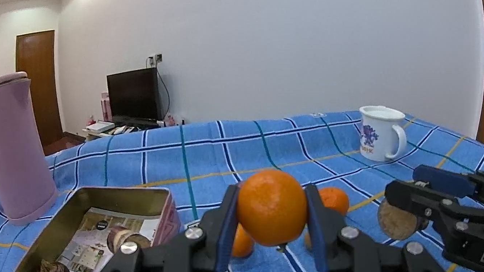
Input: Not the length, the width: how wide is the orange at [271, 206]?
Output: Roughly 3.4 cm
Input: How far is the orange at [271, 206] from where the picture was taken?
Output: Roughly 9.6 cm
